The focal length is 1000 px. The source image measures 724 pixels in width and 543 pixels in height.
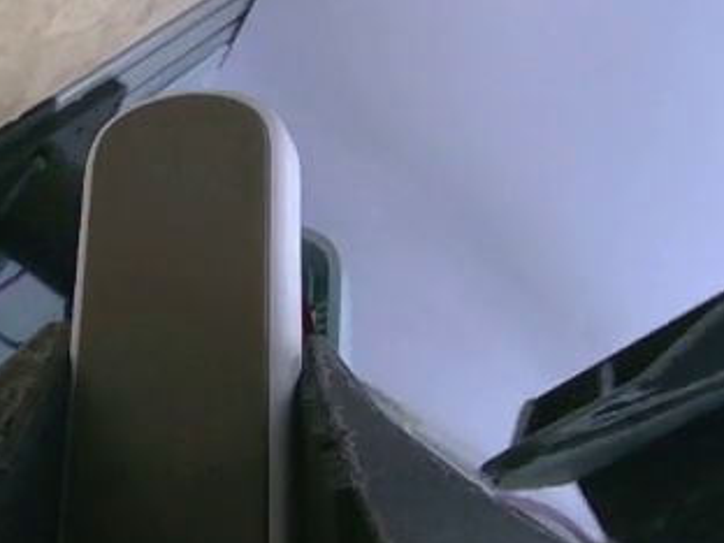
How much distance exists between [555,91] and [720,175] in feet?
0.406

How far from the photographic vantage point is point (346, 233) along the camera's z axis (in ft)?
2.761

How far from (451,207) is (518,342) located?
0.131 m

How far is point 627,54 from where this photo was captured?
0.685 meters

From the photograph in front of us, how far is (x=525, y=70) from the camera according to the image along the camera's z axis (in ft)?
2.346

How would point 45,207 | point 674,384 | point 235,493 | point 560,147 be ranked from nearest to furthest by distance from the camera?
point 235,493 → point 674,384 → point 45,207 → point 560,147

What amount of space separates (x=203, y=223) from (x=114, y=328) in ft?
0.057

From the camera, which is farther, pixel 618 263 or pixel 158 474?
pixel 618 263

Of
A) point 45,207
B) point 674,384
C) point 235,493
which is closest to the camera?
point 235,493

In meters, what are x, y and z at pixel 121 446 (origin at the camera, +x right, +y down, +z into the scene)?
(-0.029, 0.020, 0.117)

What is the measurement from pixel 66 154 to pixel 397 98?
298mm

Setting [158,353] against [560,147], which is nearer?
[158,353]

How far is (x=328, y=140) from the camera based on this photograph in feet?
2.617

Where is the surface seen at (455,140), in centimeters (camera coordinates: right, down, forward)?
(6.8, -10.0, 76.1)

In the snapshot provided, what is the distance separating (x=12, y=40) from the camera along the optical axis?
1.415ft

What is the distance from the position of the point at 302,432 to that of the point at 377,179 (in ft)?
2.325

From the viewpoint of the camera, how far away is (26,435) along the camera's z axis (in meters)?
0.097

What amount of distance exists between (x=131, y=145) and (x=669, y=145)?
635 mm

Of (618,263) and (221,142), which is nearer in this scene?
(221,142)

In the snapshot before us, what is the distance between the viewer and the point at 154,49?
627mm

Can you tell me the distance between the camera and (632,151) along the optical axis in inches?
28.45

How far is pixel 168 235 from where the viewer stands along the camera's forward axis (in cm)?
12.7

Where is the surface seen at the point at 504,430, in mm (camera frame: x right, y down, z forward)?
(119, 135, 900)
